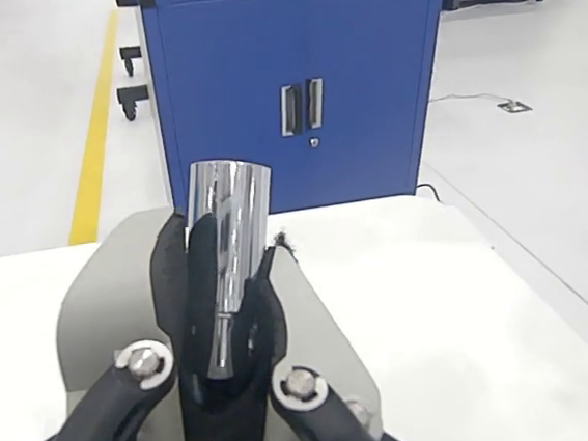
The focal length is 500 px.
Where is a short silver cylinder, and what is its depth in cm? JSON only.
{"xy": [226, 189], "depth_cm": 11.7}
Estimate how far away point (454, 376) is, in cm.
38.1
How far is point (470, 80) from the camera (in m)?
2.80
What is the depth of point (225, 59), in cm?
100.6
